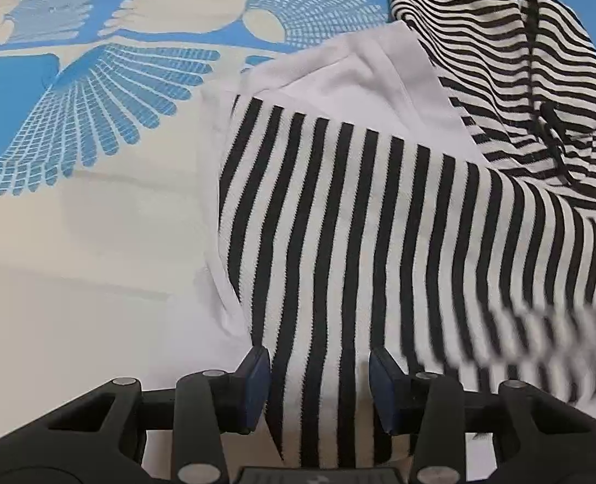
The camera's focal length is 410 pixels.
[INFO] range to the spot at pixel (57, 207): 22.6 cm
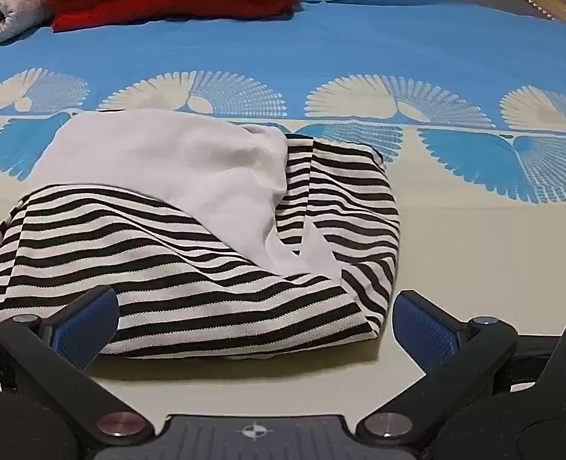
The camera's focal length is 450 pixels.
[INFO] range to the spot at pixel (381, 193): 43.3 cm
